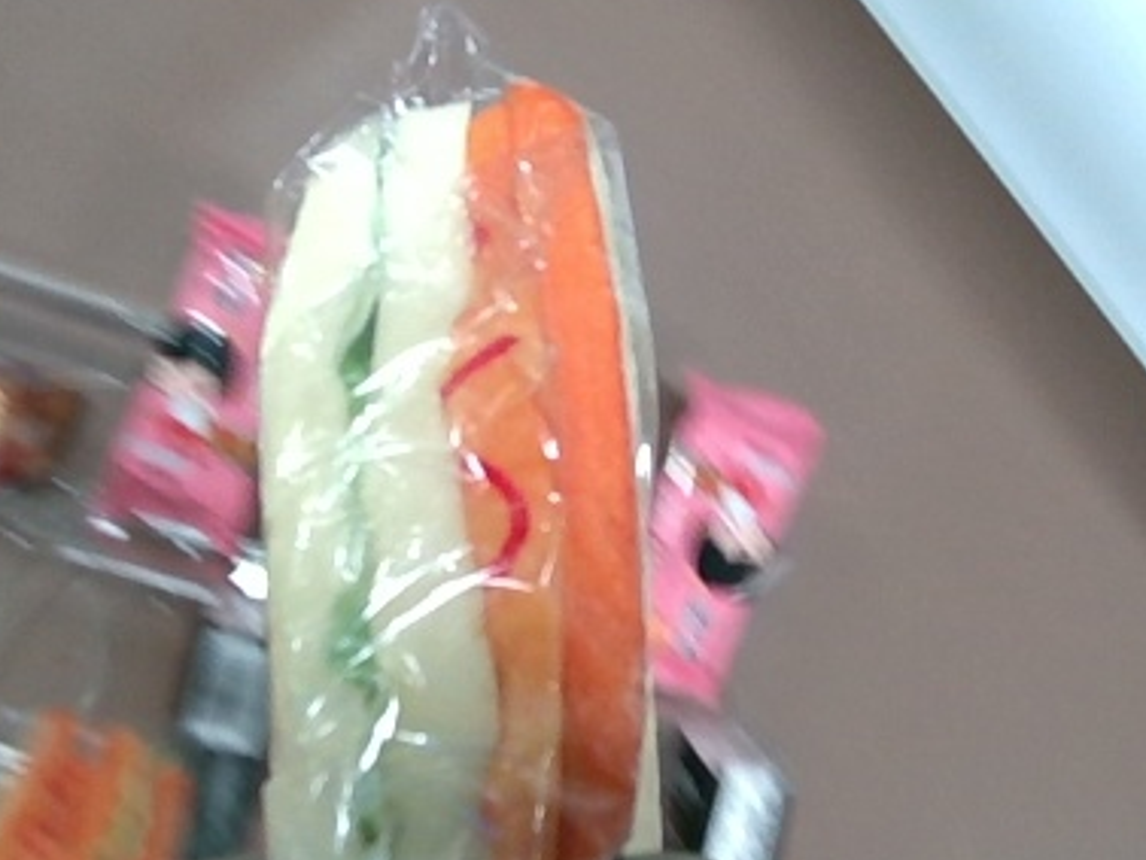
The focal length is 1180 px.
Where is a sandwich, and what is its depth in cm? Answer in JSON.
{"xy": [463, 575], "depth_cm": 11.2}
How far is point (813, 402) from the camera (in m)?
0.533
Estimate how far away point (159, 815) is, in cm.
31.7
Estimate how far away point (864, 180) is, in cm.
54.0
